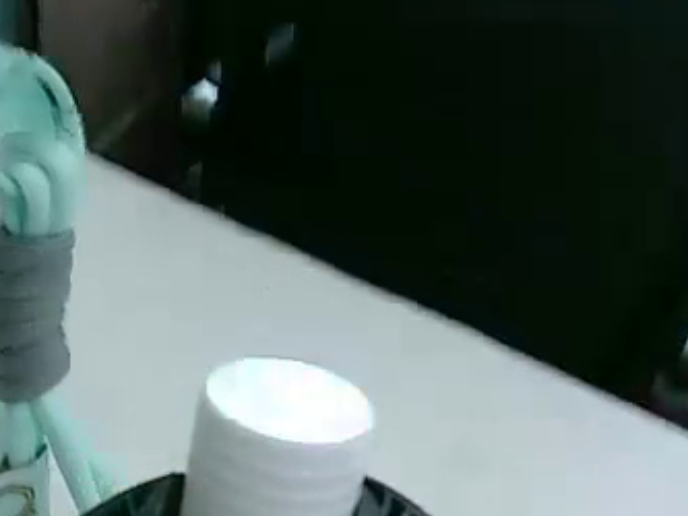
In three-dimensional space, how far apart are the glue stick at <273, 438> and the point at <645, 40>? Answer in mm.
They're about 526 mm apart.

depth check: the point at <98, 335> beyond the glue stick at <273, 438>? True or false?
True

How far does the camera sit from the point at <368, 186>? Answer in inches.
I'd say 28.2 in.

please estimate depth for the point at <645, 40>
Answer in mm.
Roughly 580 mm from the viewpoint.

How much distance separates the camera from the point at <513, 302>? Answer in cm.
Depth: 72.0 cm.

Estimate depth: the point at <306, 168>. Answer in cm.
73.0 cm.

